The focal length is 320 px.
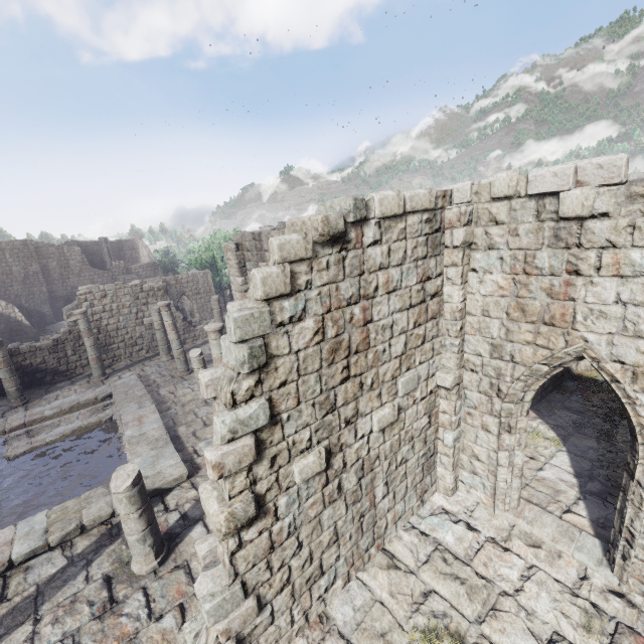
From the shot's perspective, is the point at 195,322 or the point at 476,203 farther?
the point at 195,322

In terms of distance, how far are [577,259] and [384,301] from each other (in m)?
2.91

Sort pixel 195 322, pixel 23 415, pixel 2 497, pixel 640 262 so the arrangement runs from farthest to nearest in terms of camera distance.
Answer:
1. pixel 195 322
2. pixel 23 415
3. pixel 2 497
4. pixel 640 262

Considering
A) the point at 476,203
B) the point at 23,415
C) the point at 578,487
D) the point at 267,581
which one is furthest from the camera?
the point at 23,415

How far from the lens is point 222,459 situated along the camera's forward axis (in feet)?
13.4

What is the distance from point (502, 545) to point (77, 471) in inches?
492

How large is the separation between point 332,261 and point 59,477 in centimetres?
1206

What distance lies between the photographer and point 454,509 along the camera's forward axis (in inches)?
288

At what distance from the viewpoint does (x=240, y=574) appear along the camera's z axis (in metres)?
4.55

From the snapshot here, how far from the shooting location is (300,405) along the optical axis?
4809mm

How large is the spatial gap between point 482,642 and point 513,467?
296 centimetres

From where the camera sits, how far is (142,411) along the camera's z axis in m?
13.0

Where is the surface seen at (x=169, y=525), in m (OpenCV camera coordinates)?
(-3.74, 5.00, 7.89)

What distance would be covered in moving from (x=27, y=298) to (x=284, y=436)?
52.0m

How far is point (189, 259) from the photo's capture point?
140ft

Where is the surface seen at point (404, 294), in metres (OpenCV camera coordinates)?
(1.47, -0.50, 5.76)

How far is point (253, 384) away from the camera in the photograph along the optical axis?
4.26 m

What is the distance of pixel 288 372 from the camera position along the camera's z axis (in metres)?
4.57

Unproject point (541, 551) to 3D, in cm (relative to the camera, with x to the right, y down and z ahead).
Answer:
(424, 444, 621)

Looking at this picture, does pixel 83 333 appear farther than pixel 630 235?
Yes

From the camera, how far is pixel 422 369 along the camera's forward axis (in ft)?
21.4

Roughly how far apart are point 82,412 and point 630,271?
62.7ft

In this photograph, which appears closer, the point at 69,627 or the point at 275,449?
the point at 275,449
